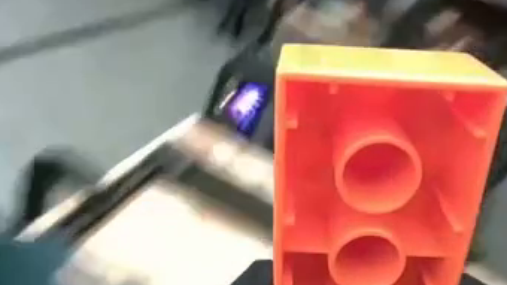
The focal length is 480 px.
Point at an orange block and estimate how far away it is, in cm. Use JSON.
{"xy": [388, 112], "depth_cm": 7.5}
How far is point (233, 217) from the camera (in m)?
0.646
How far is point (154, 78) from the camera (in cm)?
293.2
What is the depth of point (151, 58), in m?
3.142
